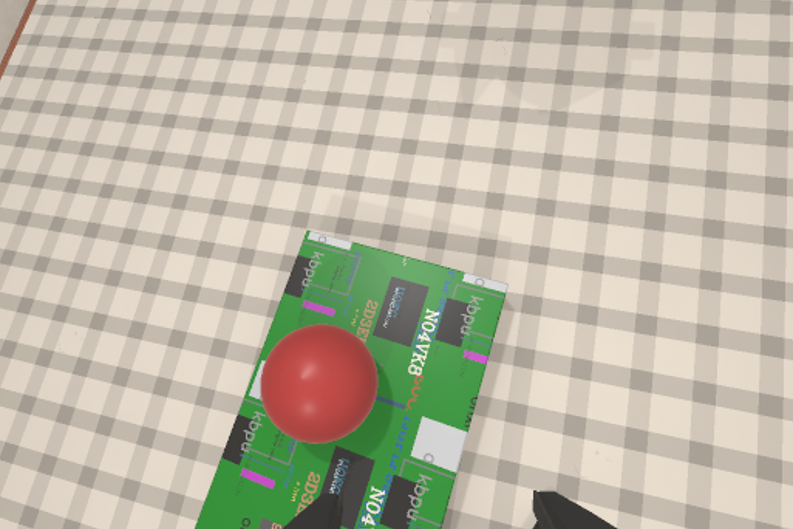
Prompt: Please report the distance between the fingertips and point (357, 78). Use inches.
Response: 12.2

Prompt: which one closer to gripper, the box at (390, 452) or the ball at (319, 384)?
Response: ball

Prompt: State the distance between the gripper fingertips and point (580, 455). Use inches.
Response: 7.3

